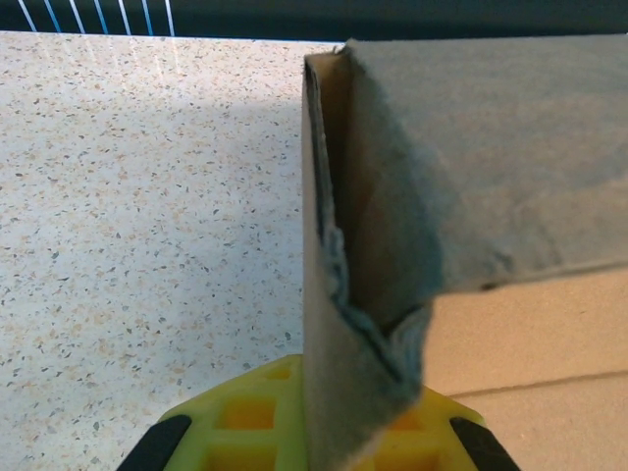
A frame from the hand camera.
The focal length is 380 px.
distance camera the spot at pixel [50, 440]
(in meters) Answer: Approximately 0.170m.
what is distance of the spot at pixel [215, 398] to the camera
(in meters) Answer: Approximately 0.069m.
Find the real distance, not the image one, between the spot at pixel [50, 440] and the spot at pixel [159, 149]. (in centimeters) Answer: Approximately 17.7cm.
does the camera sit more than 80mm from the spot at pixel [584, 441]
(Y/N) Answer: Y
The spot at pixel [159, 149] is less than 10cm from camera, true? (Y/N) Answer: N
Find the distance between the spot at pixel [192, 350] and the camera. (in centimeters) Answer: Looks like 19.9cm.
